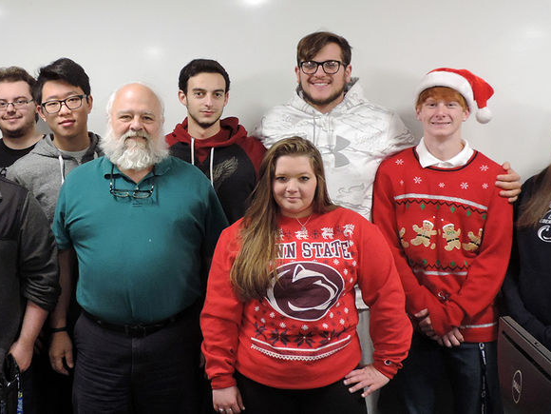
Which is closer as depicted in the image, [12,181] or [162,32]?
[12,181]

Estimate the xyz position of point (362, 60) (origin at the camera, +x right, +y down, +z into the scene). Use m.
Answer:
(0.39, -0.67, 2.85)

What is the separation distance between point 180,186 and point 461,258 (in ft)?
3.61

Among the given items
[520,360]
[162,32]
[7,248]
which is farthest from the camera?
[162,32]

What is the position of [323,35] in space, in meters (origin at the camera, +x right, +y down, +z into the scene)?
(0.19, -0.68, 2.45)

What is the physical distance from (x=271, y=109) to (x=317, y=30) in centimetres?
47

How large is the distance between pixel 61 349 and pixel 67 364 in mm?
65

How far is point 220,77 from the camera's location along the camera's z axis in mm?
2386

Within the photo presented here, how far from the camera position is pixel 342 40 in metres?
2.47

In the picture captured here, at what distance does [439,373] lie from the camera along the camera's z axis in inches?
99.9

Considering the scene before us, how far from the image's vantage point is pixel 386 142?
8.40ft

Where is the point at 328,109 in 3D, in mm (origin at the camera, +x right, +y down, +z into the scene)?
(212, -397, 2539)

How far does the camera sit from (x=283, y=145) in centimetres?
197

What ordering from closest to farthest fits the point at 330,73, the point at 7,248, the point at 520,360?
1. the point at 520,360
2. the point at 7,248
3. the point at 330,73

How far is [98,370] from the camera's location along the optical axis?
78.7 inches

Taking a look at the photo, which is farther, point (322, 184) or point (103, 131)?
point (103, 131)

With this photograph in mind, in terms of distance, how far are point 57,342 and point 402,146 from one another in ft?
5.17

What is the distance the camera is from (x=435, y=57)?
282 cm

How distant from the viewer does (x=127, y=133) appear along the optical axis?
6.81ft

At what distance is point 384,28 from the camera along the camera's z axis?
9.29ft

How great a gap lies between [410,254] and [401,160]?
1.22 ft

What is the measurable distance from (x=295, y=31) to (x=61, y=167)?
1.27 m

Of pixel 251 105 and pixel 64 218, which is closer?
pixel 64 218
